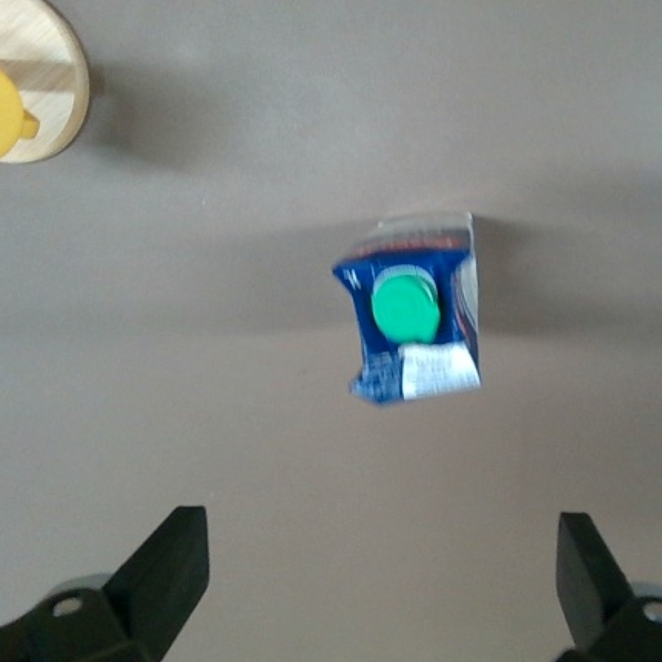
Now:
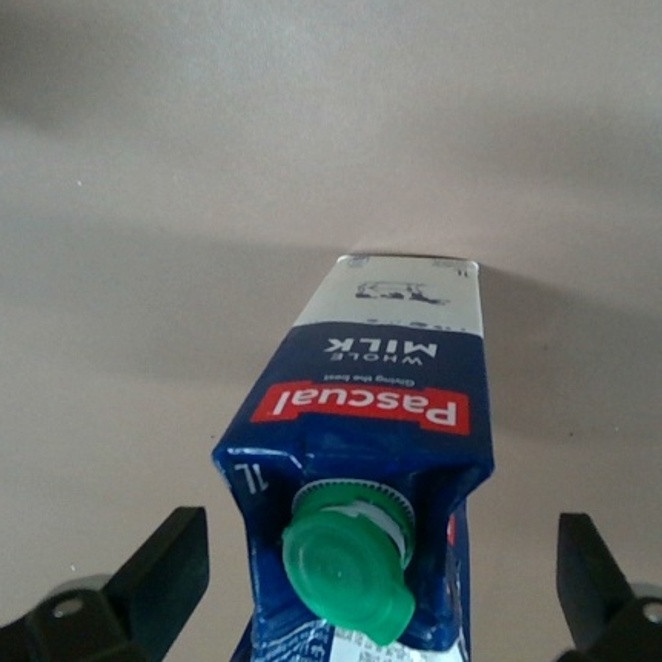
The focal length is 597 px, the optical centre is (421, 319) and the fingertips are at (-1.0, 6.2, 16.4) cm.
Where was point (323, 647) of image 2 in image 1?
[398, 369]
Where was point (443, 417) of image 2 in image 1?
[442, 246]
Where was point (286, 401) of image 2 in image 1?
[362, 252]
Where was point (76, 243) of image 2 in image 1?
[200, 245]
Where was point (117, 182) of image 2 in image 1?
[227, 198]
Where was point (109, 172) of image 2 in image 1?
[222, 192]
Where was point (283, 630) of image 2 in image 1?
[378, 358]
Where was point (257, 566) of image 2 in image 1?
[360, 323]
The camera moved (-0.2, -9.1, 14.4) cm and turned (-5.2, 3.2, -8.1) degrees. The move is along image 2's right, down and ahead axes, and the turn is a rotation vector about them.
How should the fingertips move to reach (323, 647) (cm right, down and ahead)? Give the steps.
Match in image 1: (398, 369)
Lens distortion: small
Without the rotation = (398, 369) rotated by (5.2, -3.2, 8.1) degrees = (362, 309)
Parallax in y = 309 − 647 = -338 px
Pixels from centre = 309 − 319 = -10 px
Depth = (focal length × move down − pixels from centre × move ahead) / parallax = (597 × (-9.1) − (-10) × 14.4) / (-338) = (-5432.7 − (-144)) / (-338) = -5288.7 / (-338) = 15.6 cm
Right of the camera = (x − centre x) × depth / focal length = (323 − 421) × 15.6 / 597 = -2.6 cm
Down from the camera = (y − centre y) × depth / focal length = (647 − 319) × 15.6 / 597 = 8.6 cm
From the fingertips = (right, down, depth) − fingertips = (-2.6, 8.6, 15.6) − (-1.0, 6.2, 16.4) = (-1.6, 2.4, -0.8) cm
Between the fingers? no
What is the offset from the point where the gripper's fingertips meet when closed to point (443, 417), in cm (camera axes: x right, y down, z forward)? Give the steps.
Match in image 1: (442, 246)
Lens distortion: small
Without the rotation = (442, 246) rotated by (5.2, -3.2, 8.1) degrees = (423, 192)
Parallax in y = 192 − 417 = -225 px
Pixels from centre = 192 − 319 = -127 px
Depth = (focal length × move down − pixels from centre × move ahead) / parallax = (597 × (-9.1) − (-127) × 14.4) / (-225) = (-5432.7 − (-1828.8)) / (-225) = -3603.9 / (-225) = 16.0 cm
Right of the camera = (x − centre x) × depth / focal length = (443 − 421) × 16.0 / 597 = 0.6 cm
Down from the camera = (y − centre y) × depth / focal length = (417 − 319) × 16.0 / 597 = 2.6 cm
From the fingertips = (right, down, depth) − fingertips = (0.6, 2.6, 16.0) − (-1.0, 6.2, 16.4) = (1.6, -3.6, -0.4) cm
Between the fingers? no
